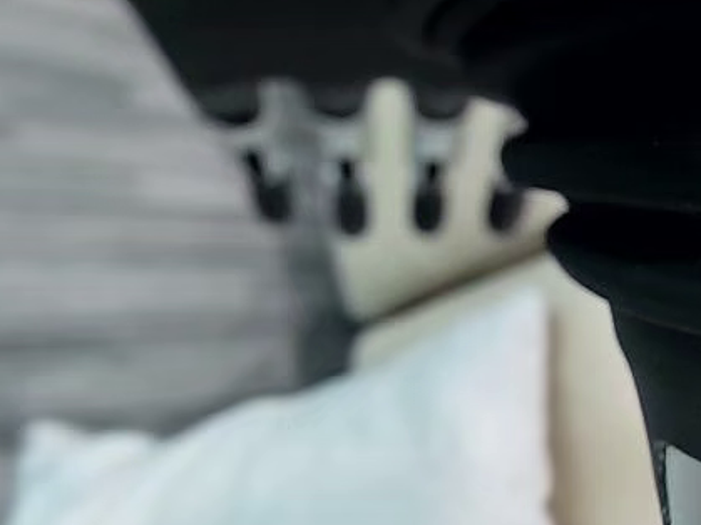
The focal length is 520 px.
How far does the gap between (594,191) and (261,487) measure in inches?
14.70

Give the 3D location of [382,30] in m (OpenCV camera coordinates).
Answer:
(0.005, -0.034, 0.083)

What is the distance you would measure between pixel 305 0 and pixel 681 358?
7.8 centimetres

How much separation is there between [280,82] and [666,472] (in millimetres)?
101

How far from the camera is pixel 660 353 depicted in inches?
3.22

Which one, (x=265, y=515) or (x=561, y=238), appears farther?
(x=265, y=515)

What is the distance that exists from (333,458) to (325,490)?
0.024 metres

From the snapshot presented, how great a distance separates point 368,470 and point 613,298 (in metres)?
0.332

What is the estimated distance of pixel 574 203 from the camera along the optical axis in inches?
3.19

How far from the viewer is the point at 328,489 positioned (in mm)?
370

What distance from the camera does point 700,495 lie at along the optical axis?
0.085m

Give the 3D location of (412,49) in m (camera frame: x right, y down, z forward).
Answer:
(0.010, -0.032, 0.084)

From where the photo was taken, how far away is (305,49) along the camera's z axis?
0.293 ft

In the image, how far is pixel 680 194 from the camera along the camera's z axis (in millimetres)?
60

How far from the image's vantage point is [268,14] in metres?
0.083

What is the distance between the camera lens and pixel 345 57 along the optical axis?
90 millimetres

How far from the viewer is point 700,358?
0.076 metres

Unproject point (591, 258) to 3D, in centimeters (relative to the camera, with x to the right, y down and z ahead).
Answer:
(3.7, -0.1, 7.8)
